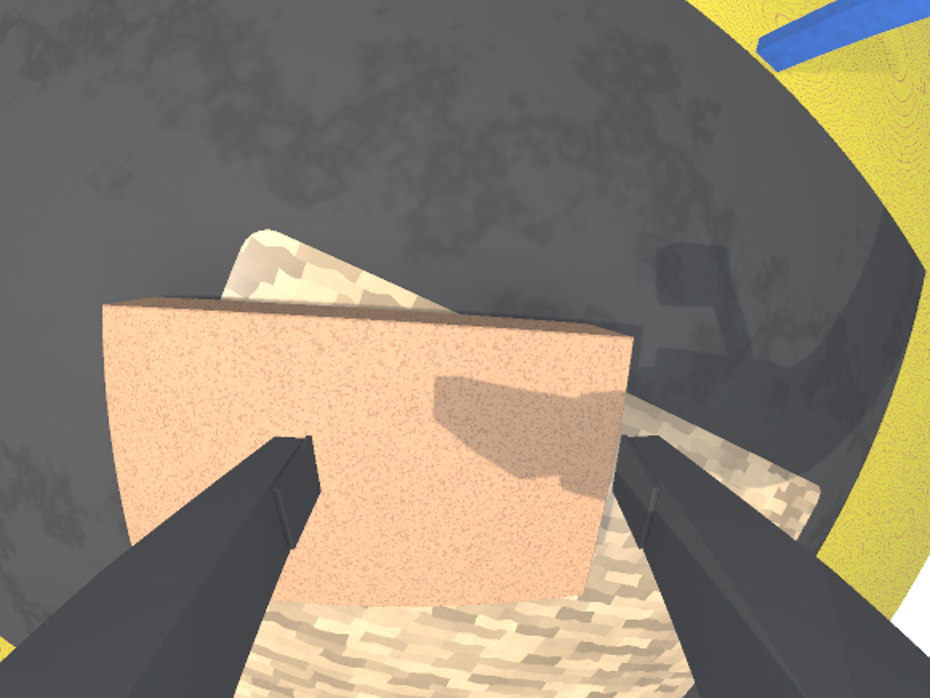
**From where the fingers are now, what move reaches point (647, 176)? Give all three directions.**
96 mm right, 75 mm up and 149 mm forward in the gripper frame.

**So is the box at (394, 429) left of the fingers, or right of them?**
The answer is left.

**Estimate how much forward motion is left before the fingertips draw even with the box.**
That'd be 63 mm.

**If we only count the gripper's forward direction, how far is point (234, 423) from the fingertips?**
53 mm along the approach axis.

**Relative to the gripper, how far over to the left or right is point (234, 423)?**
87 mm left.

